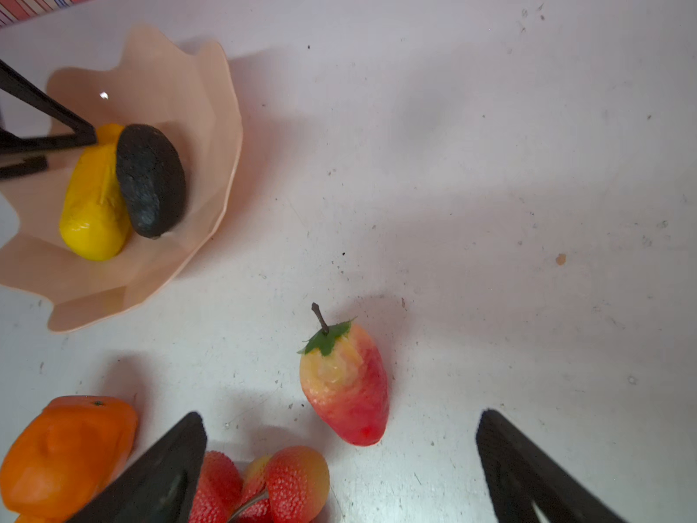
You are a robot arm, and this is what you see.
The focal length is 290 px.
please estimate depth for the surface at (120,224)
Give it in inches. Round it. 10 inches
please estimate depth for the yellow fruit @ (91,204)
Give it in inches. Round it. 9 inches
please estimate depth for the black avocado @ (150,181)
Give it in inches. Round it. 10 inches
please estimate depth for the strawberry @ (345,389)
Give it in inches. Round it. 7 inches
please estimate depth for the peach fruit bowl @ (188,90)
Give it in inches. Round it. 11 inches
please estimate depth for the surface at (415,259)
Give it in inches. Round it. 9 inches
